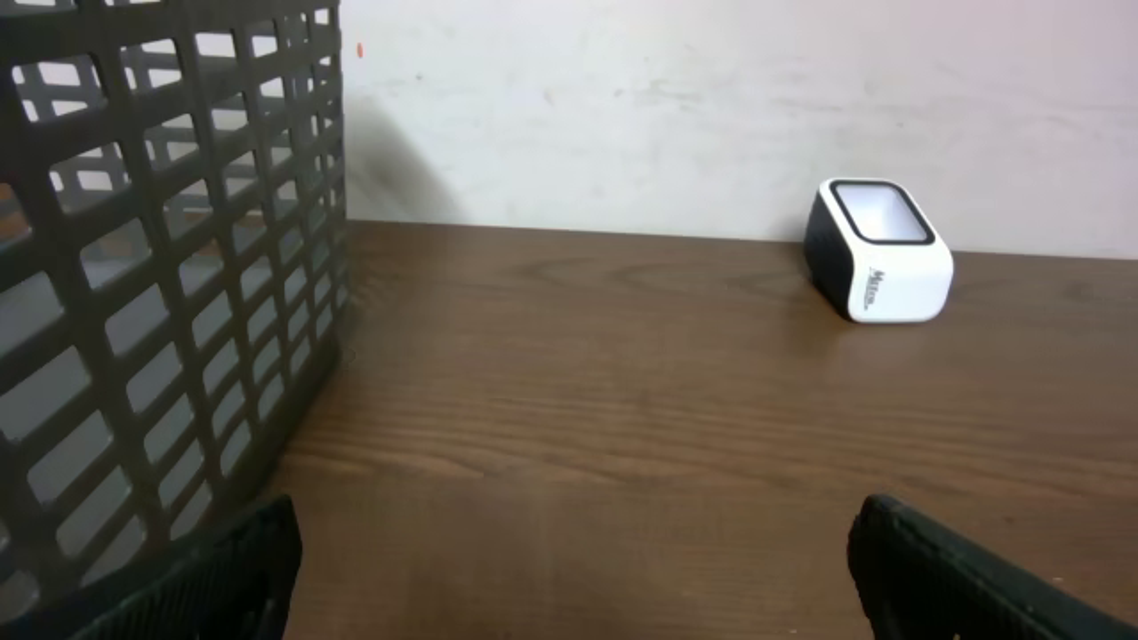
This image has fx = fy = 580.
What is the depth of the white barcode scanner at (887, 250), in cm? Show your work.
Physical size ≈ 11.9 cm
Edge pixels: (804, 250), (948, 250)
Apparent size = 948 - 804 = 144 px
Distance from the camera = focal length * physical size / apparent size = 580 * 11.9 / 144 = 47.9 cm
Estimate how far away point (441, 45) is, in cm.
53.0
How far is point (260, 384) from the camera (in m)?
0.274
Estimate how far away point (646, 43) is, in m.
0.526
